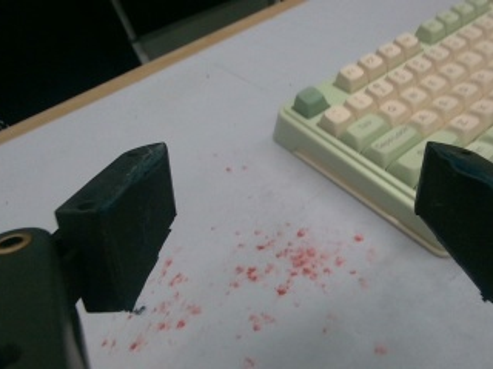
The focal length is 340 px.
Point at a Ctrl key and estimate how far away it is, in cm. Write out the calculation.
Location: (311, 103)
Edges: (296, 110), (322, 94)
Size in pixels = √((322 - 296)² + (110 - 94)²) = 31 px
Physical size ≈ 2.0 cm
Distance from the camera = focal length · physical size / size in pixels = 340 · 2.0 / 31 = 21.9 cm
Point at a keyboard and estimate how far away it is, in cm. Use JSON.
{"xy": [484, 83], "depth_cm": 19.8}
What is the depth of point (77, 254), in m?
0.070
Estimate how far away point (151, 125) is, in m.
0.300
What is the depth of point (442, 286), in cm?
15.3
